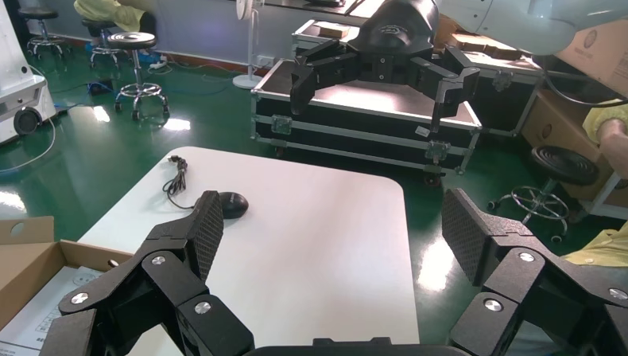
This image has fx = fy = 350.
Input: What's nearer the camera in this picture, the surface at 420,201 or the black mouse seen at 230,203?
(1) the black mouse seen at 230,203
(2) the surface at 420,201
Output: (1) the black mouse seen at 230,203
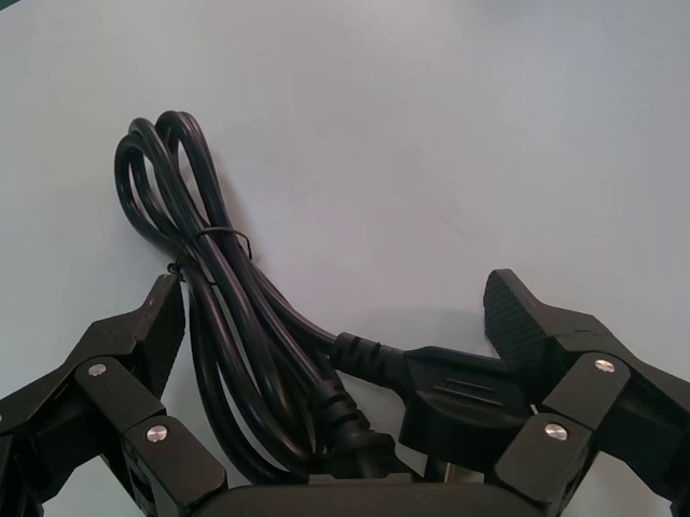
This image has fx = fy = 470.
Input: What's nearer the camera in this picture, the surface at 9,284 or the surface at 160,32?
(1) the surface at 160,32
(2) the surface at 9,284
Output: (2) the surface at 9,284
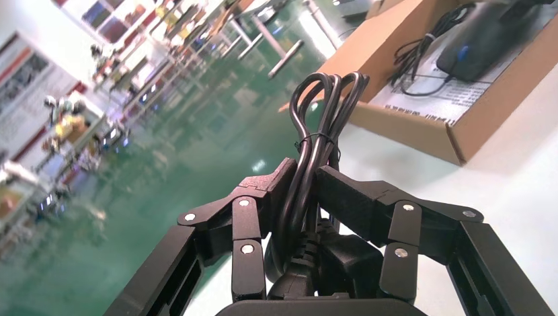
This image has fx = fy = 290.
Input: What's nearer the camera in this picture, the surface at 361,259 or the surface at 398,21?
(1) the surface at 398,21
(2) the surface at 361,259
Output: (2) the surface at 361,259
